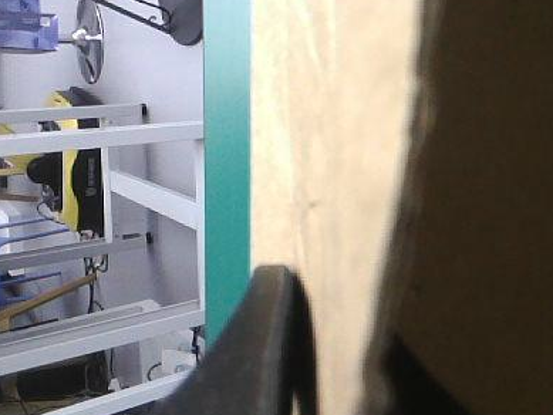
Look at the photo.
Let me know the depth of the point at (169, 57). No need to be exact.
I'd say 301 centimeters.
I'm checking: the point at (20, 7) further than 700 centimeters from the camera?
No
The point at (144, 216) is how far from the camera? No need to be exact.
Close to 348 centimeters.
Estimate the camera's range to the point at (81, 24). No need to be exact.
The point at (81, 24) sits about 374 centimeters away.
